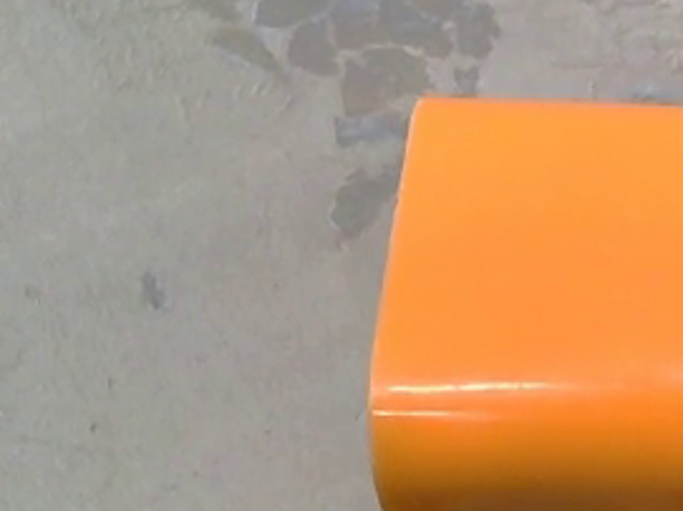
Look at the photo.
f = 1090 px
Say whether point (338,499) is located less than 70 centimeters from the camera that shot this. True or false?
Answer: True
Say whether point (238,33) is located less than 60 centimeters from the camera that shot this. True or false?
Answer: True
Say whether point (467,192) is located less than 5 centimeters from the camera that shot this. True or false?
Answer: False
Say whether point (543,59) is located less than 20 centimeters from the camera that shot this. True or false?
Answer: False
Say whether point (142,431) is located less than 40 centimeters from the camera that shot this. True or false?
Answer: True
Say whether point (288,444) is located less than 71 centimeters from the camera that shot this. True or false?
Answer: True
